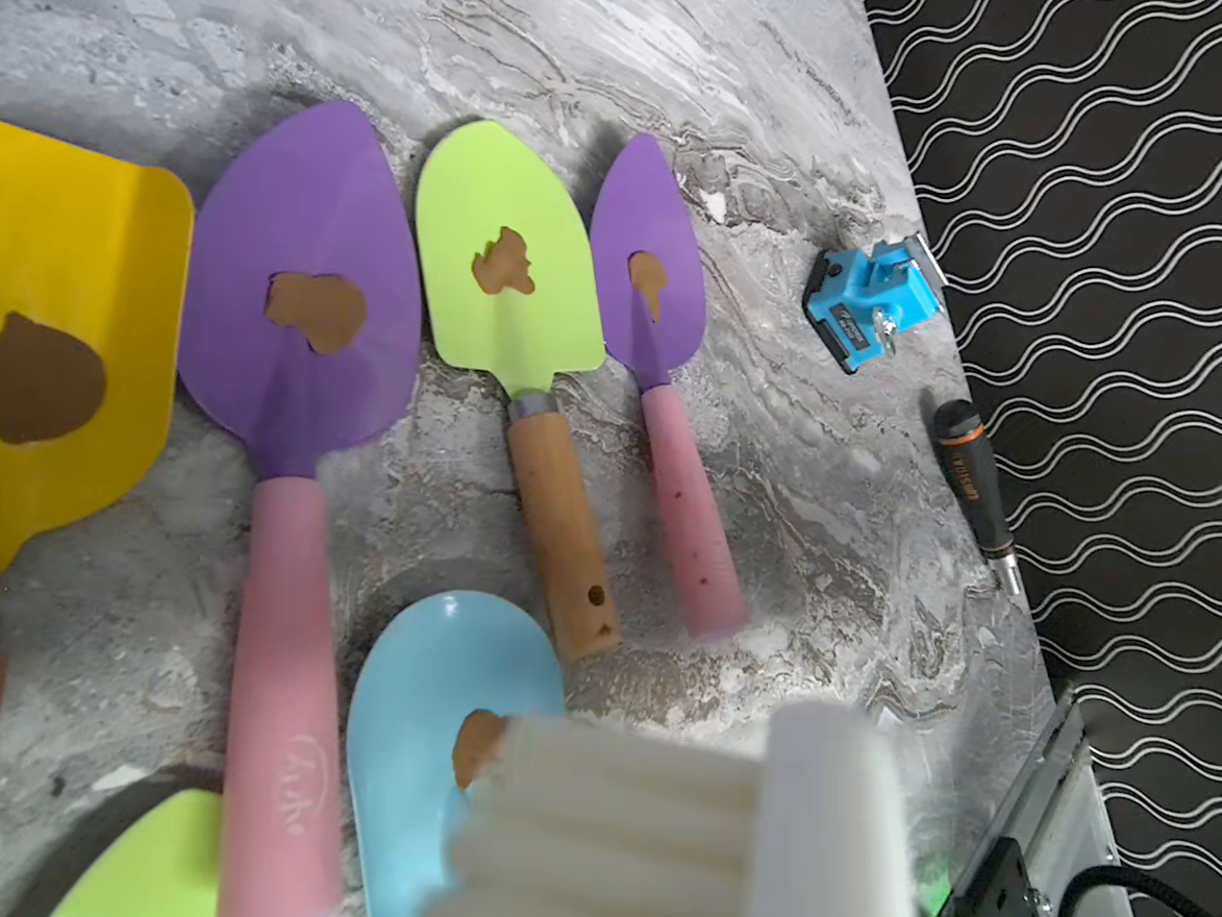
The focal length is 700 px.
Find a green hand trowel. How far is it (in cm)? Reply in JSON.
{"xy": [507, 261], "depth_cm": 27.3}
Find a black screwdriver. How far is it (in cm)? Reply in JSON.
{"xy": [966, 452], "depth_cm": 51.8}
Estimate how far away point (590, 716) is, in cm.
26.4
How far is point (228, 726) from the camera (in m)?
0.18
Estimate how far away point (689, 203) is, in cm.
37.4
